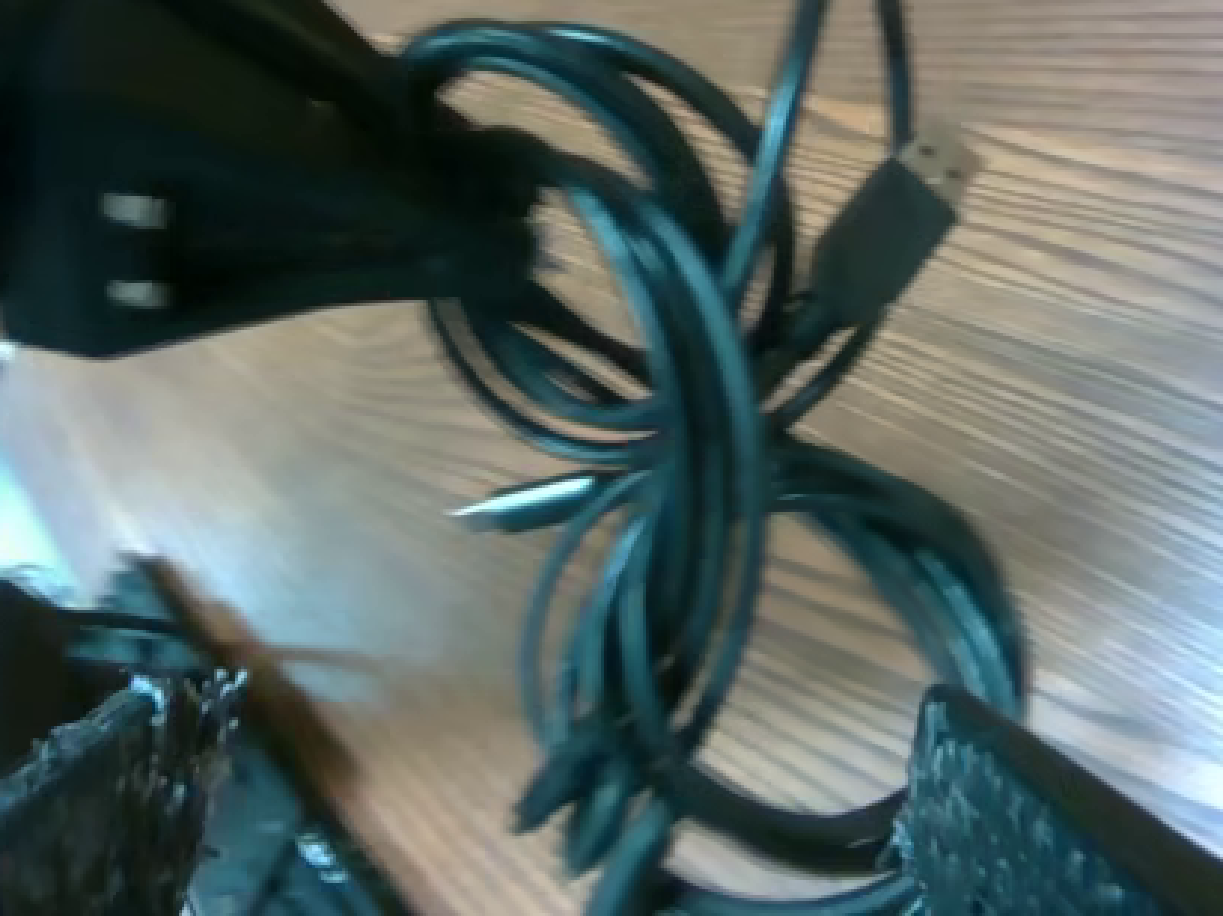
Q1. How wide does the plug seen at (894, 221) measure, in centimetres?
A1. roughly 1.5 cm

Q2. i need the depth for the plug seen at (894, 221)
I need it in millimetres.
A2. The plug seen at (894, 221) sits about 155 mm away.

